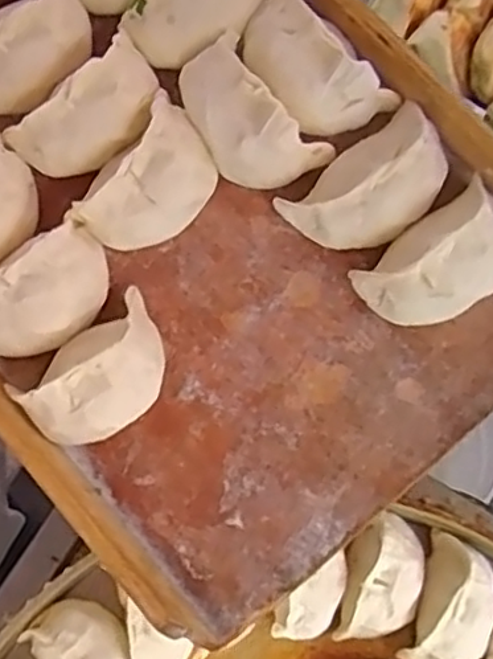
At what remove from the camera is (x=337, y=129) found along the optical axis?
0.435 metres

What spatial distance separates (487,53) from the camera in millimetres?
695

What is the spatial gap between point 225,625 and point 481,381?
0.195 m

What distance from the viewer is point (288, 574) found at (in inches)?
17.25

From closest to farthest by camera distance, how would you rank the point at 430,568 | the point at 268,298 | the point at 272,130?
1. the point at 272,130
2. the point at 268,298
3. the point at 430,568

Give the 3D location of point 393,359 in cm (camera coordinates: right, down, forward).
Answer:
(8.2, 1.6, 44.1)

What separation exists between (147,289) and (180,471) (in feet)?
0.350

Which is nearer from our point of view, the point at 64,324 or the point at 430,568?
the point at 64,324

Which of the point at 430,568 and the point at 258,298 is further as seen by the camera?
the point at 430,568

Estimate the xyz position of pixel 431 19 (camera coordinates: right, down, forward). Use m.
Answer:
(0.168, -0.283, 0.696)

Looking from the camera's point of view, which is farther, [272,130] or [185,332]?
[185,332]

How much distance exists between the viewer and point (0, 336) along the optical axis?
42.4cm

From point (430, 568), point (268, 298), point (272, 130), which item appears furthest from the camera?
point (430, 568)

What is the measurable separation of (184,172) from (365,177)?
9.7cm

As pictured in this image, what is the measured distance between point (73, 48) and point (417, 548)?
0.415m

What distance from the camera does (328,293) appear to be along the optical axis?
1.464 ft

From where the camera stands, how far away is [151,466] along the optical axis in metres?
0.445

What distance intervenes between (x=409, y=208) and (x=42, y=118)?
20.7 cm

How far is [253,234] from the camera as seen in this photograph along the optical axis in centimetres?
45.0

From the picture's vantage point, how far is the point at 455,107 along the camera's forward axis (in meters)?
0.407

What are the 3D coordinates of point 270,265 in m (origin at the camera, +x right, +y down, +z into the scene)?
(0.014, -0.038, 0.448)

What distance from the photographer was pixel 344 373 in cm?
44.3

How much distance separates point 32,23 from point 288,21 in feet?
0.470
